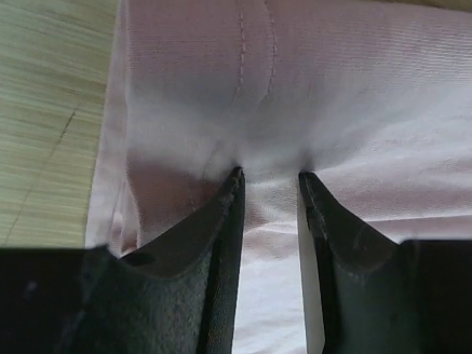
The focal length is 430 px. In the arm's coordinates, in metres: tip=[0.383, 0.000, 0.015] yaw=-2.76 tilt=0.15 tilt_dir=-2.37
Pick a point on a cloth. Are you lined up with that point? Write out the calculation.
Cloth: pixel (446, 124)
Where the gripper would land: (273, 176)
Offset right in the image ≈ 0.056 m
Offset up in the image ≈ 0.023 m
Image right, in the arm's axes = (cos(yaw), sin(yaw)) = (cos(-2.76), sin(-2.76)) = (-0.928, -0.372)
Image up, in the arm's axes = (-sin(yaw), cos(yaw)) = (0.372, -0.928)
Move = offset right · image right + offset up · image up = 0.056 · (-0.928, -0.372) + 0.023 · (0.372, -0.928) = (-0.043, -0.042) m
Target = tip + move = (0.383, 0.000) + (-0.043, -0.042) = (0.340, -0.042) m
Distance to move = √((-0.043)² + (-0.042)²) = 0.060 m
Lined up (within 0.02 m)? 0.060 ≥ 0.02, so no
